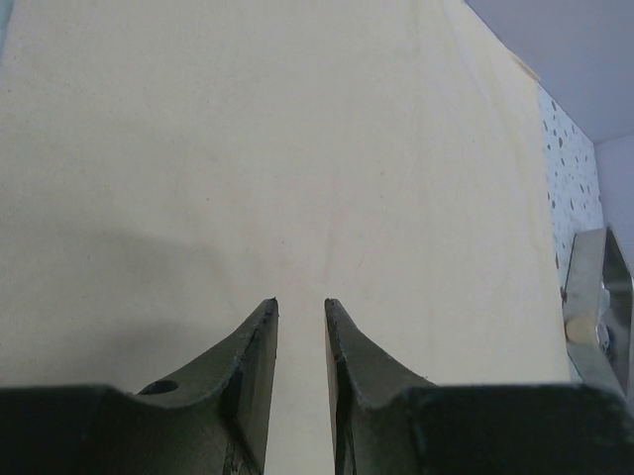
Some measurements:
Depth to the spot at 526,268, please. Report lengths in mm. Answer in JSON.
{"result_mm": 473}

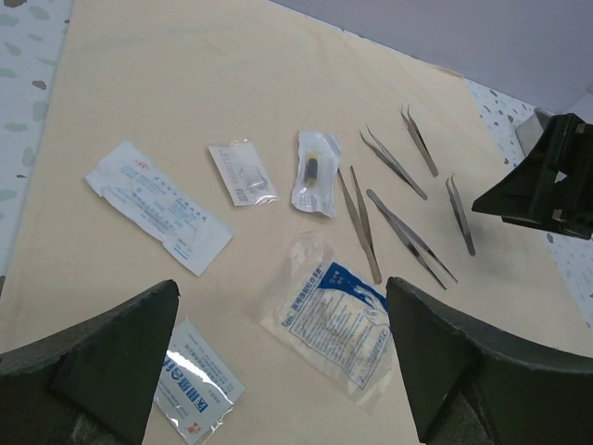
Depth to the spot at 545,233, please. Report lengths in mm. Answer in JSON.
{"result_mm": 536}

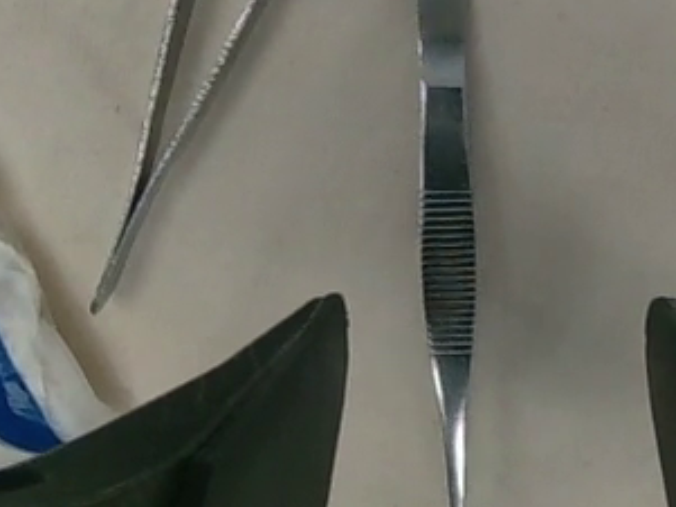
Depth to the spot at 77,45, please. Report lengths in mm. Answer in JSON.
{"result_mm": 177}

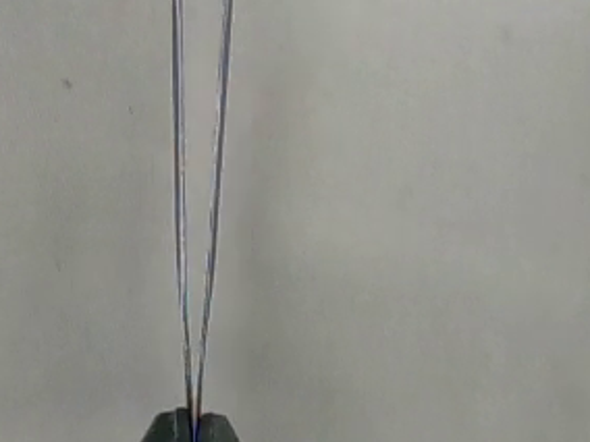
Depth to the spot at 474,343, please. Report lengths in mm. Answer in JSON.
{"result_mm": 178}

